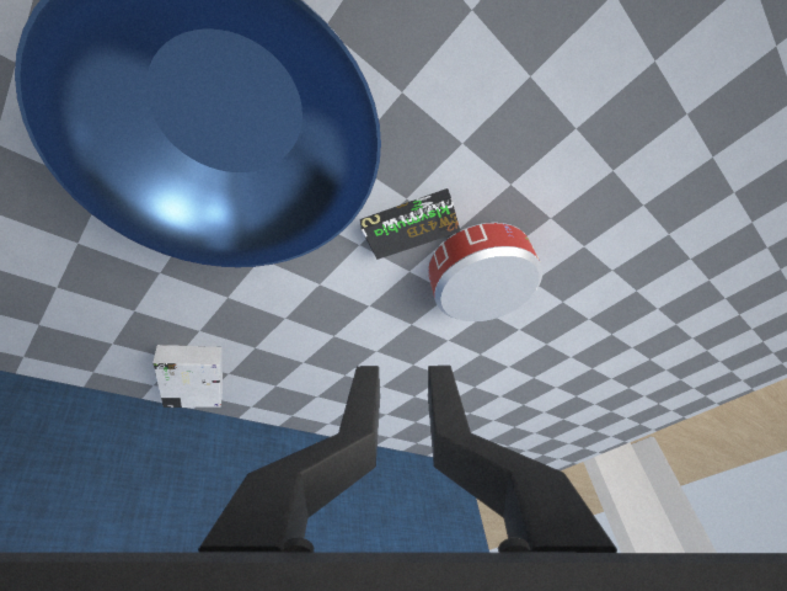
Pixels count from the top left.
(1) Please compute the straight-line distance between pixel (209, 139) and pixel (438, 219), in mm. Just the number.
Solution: 151
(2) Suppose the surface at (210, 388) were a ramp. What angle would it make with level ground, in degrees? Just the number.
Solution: 0
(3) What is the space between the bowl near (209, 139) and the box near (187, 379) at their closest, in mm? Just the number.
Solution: 154
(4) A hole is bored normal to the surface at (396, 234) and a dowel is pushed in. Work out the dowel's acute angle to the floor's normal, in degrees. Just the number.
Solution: 0
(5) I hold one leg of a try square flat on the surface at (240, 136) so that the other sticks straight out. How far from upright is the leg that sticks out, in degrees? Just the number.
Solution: 0
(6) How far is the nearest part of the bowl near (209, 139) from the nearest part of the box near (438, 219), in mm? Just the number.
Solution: 40
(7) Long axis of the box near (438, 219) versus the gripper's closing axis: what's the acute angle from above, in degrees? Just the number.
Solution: 17
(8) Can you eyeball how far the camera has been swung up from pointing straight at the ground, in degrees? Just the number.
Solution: 50
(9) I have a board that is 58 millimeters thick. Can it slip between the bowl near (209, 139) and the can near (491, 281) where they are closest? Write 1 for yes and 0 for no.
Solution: 1
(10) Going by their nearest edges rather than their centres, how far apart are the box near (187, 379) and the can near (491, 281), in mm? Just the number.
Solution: 200
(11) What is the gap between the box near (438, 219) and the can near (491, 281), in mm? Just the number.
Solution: 7
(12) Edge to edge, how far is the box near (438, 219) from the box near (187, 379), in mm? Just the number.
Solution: 177
